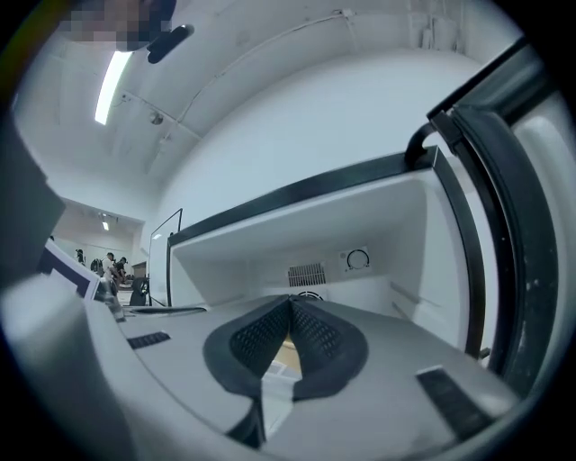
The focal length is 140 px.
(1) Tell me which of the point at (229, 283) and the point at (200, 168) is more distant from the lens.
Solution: The point at (200, 168).
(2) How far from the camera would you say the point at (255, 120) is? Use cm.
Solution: 105.5 cm.
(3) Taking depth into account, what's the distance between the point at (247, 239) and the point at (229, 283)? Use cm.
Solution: 20.4 cm.
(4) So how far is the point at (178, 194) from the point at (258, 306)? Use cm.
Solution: 217.6 cm.
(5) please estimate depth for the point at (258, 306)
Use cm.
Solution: 8.6 cm.
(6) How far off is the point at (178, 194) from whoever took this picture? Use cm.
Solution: 155.9 cm.
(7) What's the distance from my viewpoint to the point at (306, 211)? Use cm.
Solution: 11.6 cm.
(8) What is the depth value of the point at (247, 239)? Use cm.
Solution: 17.0 cm.
